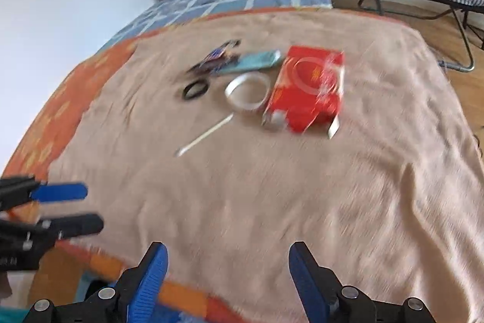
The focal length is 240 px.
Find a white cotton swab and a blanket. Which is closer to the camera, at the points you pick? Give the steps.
White cotton swab: pixel (180, 152), depth ~ 27.0 cm
Blanket: pixel (378, 200), depth ~ 18.0 cm
Compare the depths: 18.0 < 27.0
Closer to the camera: blanket
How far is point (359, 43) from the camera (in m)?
0.293
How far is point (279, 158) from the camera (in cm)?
22.9
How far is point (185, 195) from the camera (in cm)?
24.0
